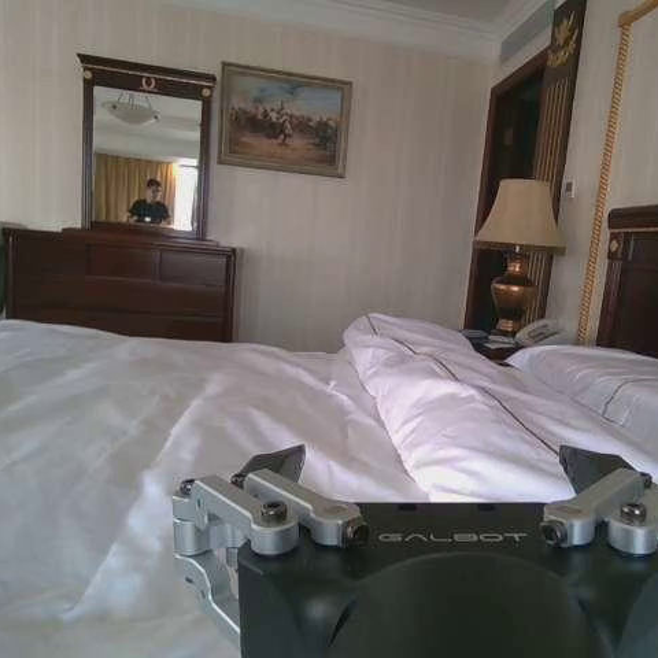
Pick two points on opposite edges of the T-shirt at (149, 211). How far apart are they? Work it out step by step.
Actual span: about 22.3 cm
Endpoints: (129, 211), (167, 211)
Apparent span = 167 - 129 = 38 px
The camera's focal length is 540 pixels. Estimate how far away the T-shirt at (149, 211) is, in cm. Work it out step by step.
Depth = focal length * actual span / apparent span = 540 * 22.3 / 38 = 316.9 cm
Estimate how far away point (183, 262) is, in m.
2.954
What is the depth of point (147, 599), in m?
0.483
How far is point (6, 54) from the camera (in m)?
3.009
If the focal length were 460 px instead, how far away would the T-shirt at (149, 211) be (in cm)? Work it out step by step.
Depth = focal length * actual span / apparent span = 460 * 22.3 / 38 = 269.9 cm
